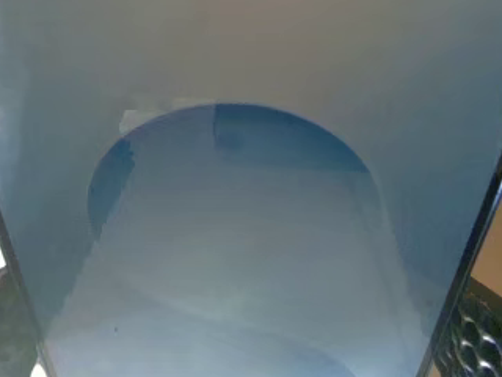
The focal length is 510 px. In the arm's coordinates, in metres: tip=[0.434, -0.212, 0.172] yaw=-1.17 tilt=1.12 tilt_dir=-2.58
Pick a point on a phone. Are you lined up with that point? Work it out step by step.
Phone: pixel (247, 38)
Going straight down, the gripper lands at: (240, 297)
Offset right in the picture ≈ 0.015 m
Offset up in the picture ≈ 0.032 m
Picture right, in the arm's axes = (cos(yaw), sin(yaw)) = (cos(-1.17), sin(-1.17)) = (0.390, -0.921)
Picture up, in the arm's axes = (-sin(yaw), cos(yaw)) = (0.921, 0.390)
Move = offset right · picture right + offset up · picture up = 0.015 · (0.390, -0.921) + 0.032 · (0.921, 0.390) = (0.035, -0.001) m
Goal = tip + move = (0.434, -0.212) + (0.035, -0.001) = (0.469, -0.213) m
Length of the move = √(0.035² + (-0.001)²) = 0.035 m
Lined up (within 0.02 m)? 0.035 ≥ 0.02, so no
